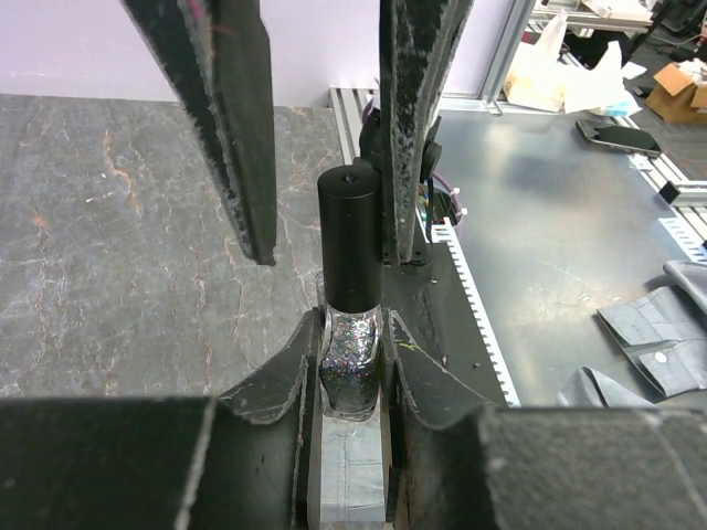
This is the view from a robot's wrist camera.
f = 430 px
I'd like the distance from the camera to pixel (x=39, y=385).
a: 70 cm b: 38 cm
b
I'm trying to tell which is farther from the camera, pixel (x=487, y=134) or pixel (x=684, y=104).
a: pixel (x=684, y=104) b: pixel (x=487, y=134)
a
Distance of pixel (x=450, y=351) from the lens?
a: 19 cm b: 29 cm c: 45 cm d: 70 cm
c
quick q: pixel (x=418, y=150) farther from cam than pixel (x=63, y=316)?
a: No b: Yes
a
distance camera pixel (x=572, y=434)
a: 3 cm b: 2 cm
a
